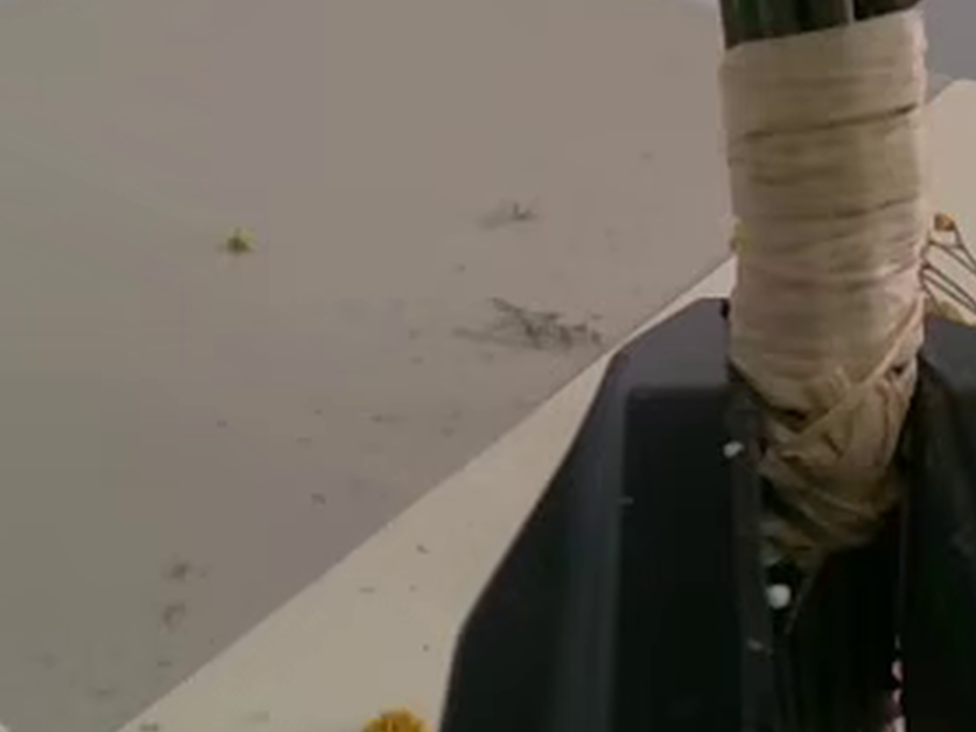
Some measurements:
Test: the pale twine wrap seen at (820, 103) width greater than 2.3 centimetres?
A. No B. Yes
A. No
What's the range from the camera to the pale twine wrap seen at (820, 103)?
A. 7.2 centimetres B. 11.6 centimetres
A. 7.2 centimetres
